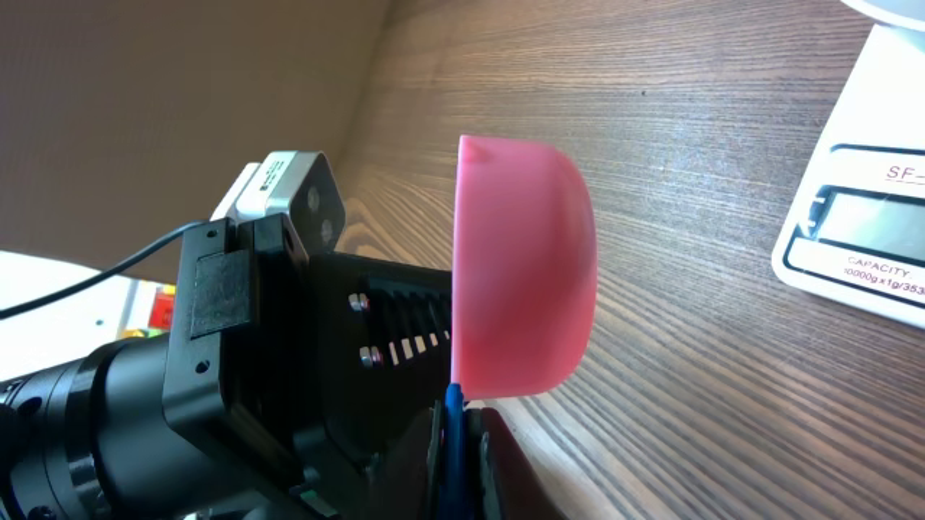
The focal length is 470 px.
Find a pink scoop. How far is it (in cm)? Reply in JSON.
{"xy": [525, 246], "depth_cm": 10.9}
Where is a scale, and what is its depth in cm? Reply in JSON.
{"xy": [849, 250], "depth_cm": 18.8}
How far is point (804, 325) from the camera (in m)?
0.210
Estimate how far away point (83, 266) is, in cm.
68.9
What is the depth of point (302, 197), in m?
0.177
